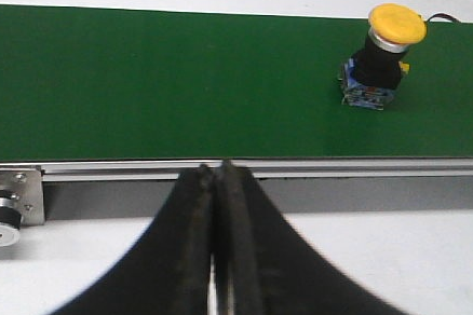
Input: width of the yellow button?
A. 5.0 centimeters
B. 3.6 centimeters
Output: B
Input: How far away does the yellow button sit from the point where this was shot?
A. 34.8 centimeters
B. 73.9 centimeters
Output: A
